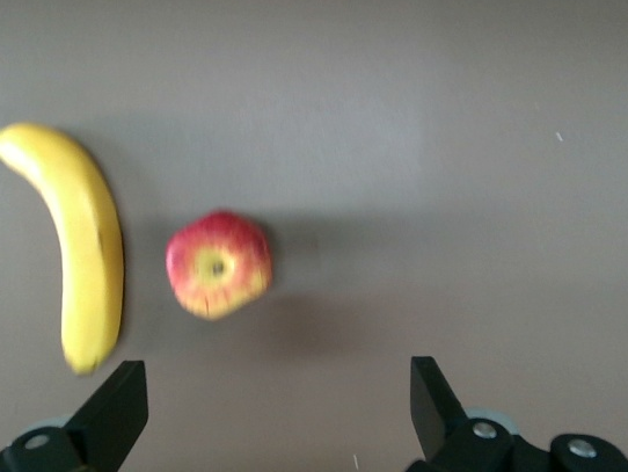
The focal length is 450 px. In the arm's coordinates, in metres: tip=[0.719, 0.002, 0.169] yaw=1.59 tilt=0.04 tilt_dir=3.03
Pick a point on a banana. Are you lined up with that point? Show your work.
Banana: pixel (42, 153)
Where the gripper would land: (295, 270)
Offset right in the image ≈ -0.171 m
Offset up in the image ≈ 0.090 m
Image right, in the arm's axes = (cos(yaw), sin(yaw)) = (cos(1.59), sin(1.59)) = (-0.019, 1.000)
Image up, in the arm's axes = (-sin(yaw), cos(yaw)) = (-1.000, -0.019)
Move = offset right × image right + offset up × image up = -0.171 × (-0.019, 1.000) + 0.090 × (-1.000, -0.019) = (-0.087, -0.173) m
Target = tip + move = (0.719, 0.002) + (-0.087, -0.173) = (0.632, -0.171) m
Distance to move = √((-0.087)² + (-0.173)²) = 0.194 m
Lined up (within 0.02 m)? 0.194 ≥ 0.02, so no
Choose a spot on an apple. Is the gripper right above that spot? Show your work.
Apple: pixel (219, 263)
Where the gripper would land: (295, 270)
Offset right in the image ≈ -0.047 m
Offset up in the image ≈ 0.016 m
Image right, in the arm's axes = (cos(yaw), sin(yaw)) = (cos(1.59), sin(1.59)) = (-0.019, 1.000)
Image up, in the arm's axes = (-sin(yaw), cos(yaw)) = (-1.000, -0.019)
Move = offset right × image right + offset up × image up = -0.047 × (-0.019, 1.000) + 0.016 × (-1.000, -0.019) = (-0.015, -0.047) m
Target = tip + move = (0.719, 0.002) + (-0.015, -0.047) = (0.704, -0.045) m
Distance to move = √((-0.015)² + (-0.047)²) = 0.049 m
Lined up (within 0.02 m)? 0.049 ≥ 0.02, so no
